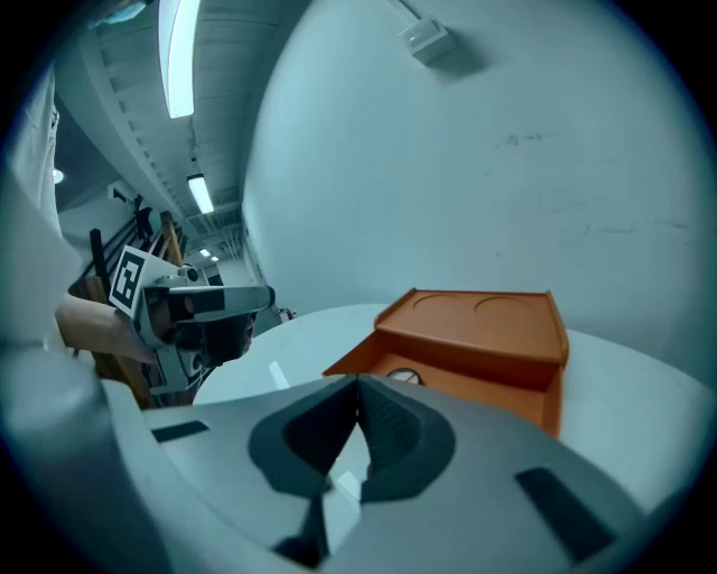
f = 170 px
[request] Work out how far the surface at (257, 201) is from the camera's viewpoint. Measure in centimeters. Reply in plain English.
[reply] The camera is separated from the surface at (257, 201) by 147.1 cm.
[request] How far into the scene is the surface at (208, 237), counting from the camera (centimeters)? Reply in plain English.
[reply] The z-distance from the camera to the surface at (208, 237) is 332.2 cm.
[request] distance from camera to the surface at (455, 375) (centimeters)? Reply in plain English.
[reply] From where the picture was taken, the surface at (455, 375) is about 19.3 cm away.
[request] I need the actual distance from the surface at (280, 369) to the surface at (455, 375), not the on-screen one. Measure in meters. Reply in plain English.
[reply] The direct distance between the surface at (280, 369) and the surface at (455, 375) works out to 0.328 m.
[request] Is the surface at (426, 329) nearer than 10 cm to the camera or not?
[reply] No.
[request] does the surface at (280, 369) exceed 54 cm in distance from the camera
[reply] No.
